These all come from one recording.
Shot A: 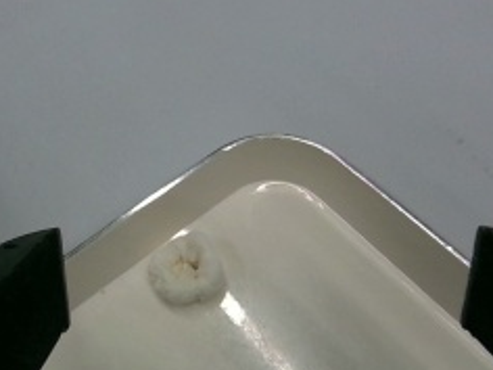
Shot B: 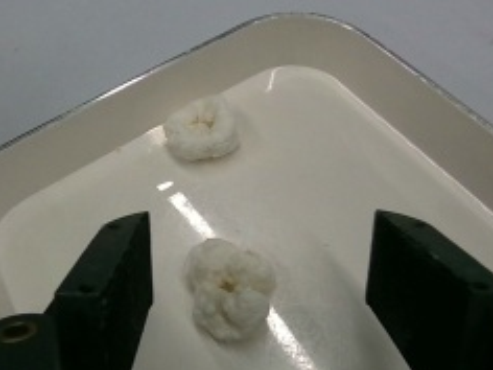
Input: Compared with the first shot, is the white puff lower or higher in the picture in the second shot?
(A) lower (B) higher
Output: B
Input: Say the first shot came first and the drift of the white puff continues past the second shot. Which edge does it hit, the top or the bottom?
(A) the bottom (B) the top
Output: B
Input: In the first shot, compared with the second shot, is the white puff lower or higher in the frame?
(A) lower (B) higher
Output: A
